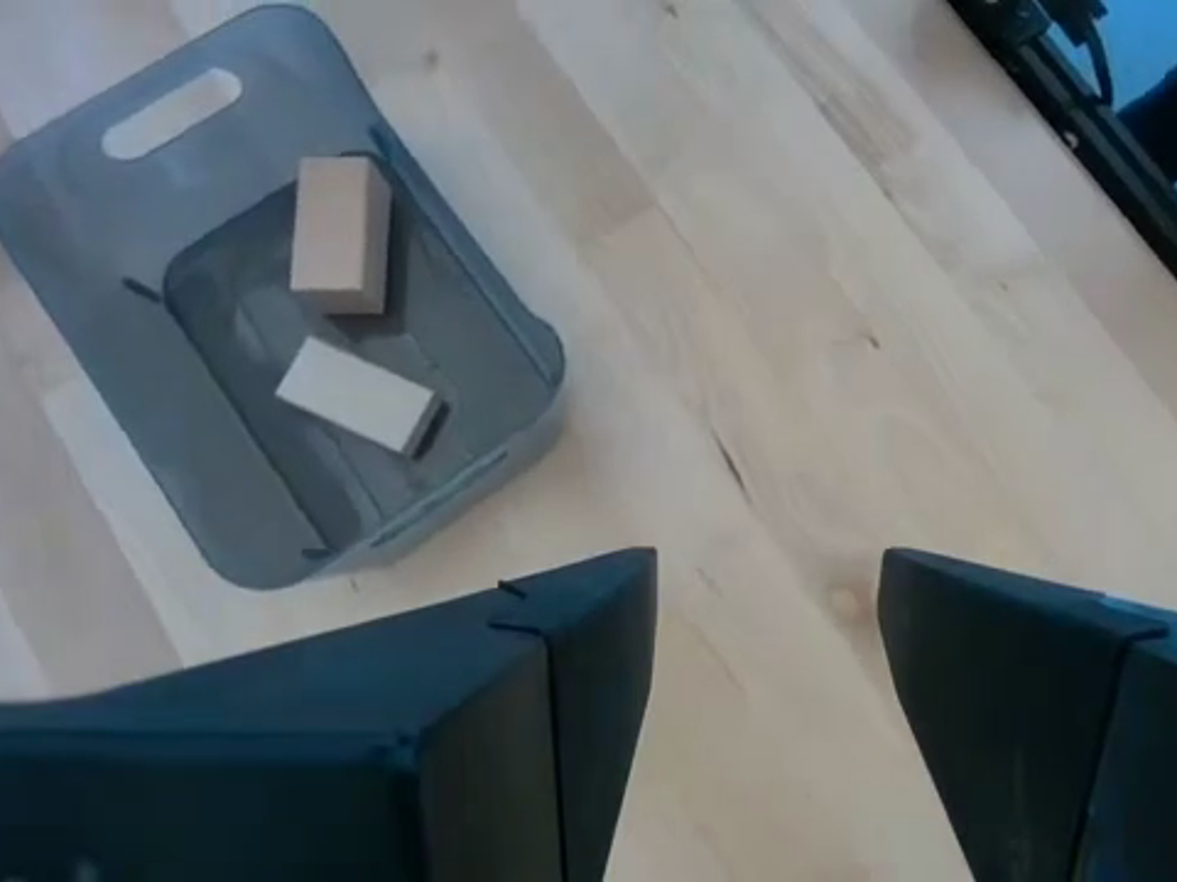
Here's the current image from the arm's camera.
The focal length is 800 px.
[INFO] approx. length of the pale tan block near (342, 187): 6.7 cm.
